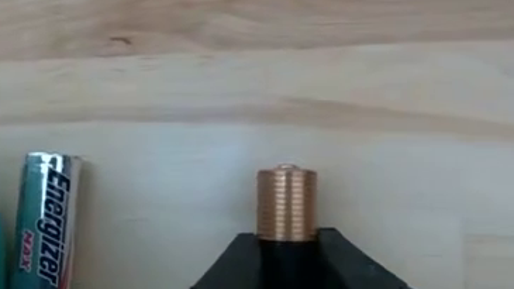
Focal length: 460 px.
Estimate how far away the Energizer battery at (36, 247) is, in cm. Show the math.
Actual size ≈ 1.3 cm
Edges: (16, 246), (72, 251)
Size in the image = √((72 - 16)² + (251 - 246)²) = 56 px
Depth = focal length × actual size / size in the image = 460 × 1.3 / 56 = 10.7 cm
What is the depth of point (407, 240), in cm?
10.7
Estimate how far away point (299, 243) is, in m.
0.094
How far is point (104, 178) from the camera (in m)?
0.117
